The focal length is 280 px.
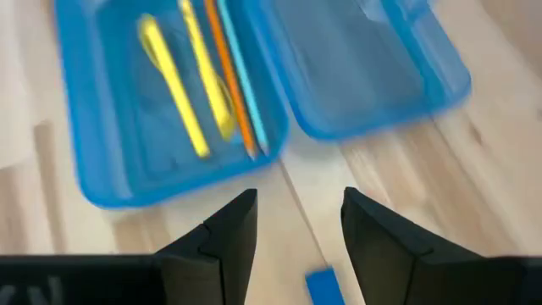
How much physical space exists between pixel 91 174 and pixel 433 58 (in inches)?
10.47

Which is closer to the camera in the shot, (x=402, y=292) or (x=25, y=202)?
(x=402, y=292)

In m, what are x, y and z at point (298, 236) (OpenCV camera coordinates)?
(0.016, 0.057, 0.191)

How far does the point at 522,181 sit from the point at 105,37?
0.357 metres

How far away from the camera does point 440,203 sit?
193mm

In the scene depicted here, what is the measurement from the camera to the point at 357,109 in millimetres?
212

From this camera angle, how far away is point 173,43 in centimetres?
24.0

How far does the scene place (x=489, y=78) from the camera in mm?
219

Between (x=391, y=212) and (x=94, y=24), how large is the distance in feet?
0.946

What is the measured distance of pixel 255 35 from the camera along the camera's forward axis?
0.200 metres

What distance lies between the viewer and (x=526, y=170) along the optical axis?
19.7 centimetres

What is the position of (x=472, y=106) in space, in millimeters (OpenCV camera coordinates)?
(155, -38, 213)

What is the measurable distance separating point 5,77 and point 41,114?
0.179 ft

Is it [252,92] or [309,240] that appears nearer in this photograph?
[309,240]

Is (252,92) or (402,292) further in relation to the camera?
(252,92)

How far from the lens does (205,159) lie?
20.9cm

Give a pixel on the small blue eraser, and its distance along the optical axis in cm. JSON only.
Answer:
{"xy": [320, 286], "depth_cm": 17.8}

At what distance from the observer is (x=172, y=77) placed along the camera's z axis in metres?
0.217
